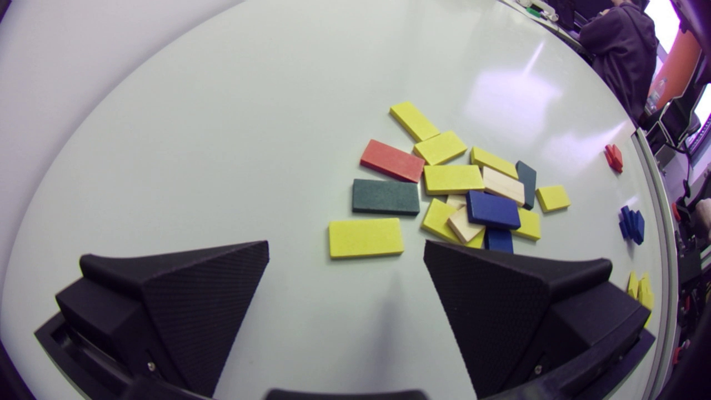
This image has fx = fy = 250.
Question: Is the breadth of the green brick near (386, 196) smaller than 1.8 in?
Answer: Yes.

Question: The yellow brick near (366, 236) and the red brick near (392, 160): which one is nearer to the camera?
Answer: Should be the yellow brick.

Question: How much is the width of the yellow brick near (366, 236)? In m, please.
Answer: Around 0.022 m, I'd say.

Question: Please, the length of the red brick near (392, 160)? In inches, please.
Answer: close to 1.7 in

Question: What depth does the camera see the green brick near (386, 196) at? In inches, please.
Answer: I'd estimate 6.1 in.

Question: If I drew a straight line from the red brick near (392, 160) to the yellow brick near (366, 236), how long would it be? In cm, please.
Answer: Estimated: 5.8 cm.

